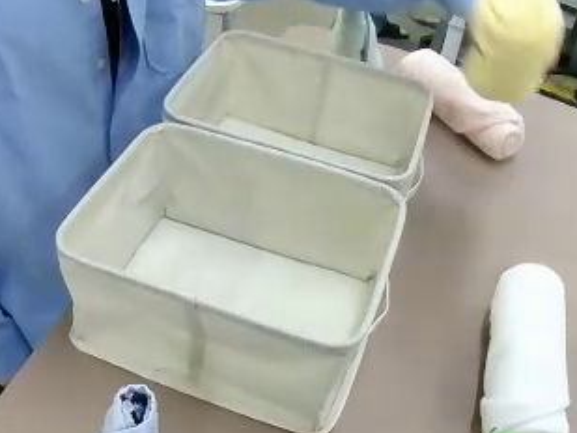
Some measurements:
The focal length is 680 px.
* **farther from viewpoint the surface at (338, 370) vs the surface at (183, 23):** the surface at (183, 23)
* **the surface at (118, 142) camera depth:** 0.72 metres
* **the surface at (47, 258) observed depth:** 0.70 metres
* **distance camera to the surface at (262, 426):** 0.61 metres
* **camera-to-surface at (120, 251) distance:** 0.70 metres
